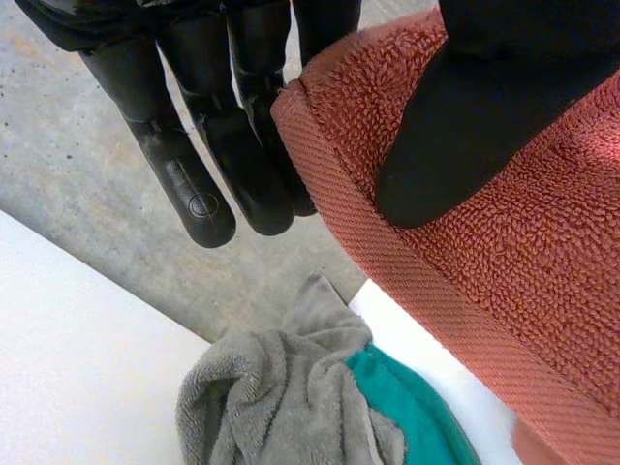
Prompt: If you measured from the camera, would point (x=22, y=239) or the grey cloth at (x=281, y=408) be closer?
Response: grey cloth at (x=281, y=408)

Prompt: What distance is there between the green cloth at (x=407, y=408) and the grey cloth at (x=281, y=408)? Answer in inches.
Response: 4.7

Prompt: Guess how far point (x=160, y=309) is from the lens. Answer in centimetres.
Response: 60.0

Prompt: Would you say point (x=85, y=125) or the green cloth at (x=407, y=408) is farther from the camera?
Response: point (x=85, y=125)

